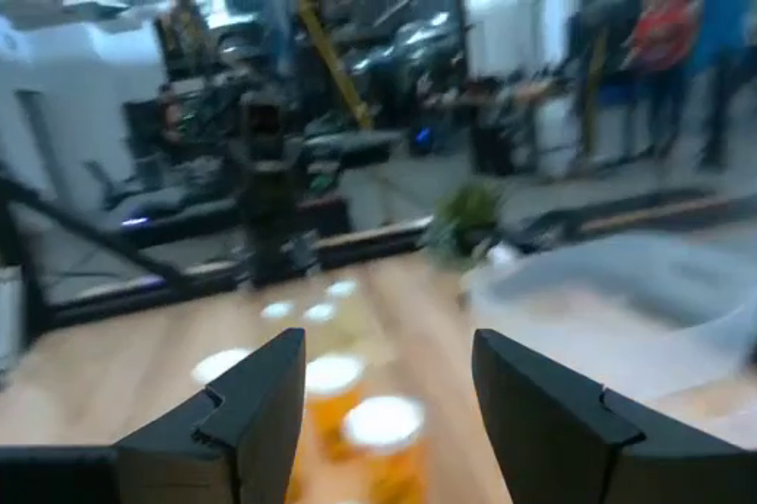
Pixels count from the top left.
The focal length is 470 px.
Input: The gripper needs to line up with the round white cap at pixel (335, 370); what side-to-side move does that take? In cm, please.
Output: left: 2.4
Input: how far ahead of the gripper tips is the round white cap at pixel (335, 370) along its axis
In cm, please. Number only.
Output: 20.2
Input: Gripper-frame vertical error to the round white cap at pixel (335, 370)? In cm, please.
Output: down: 13.7
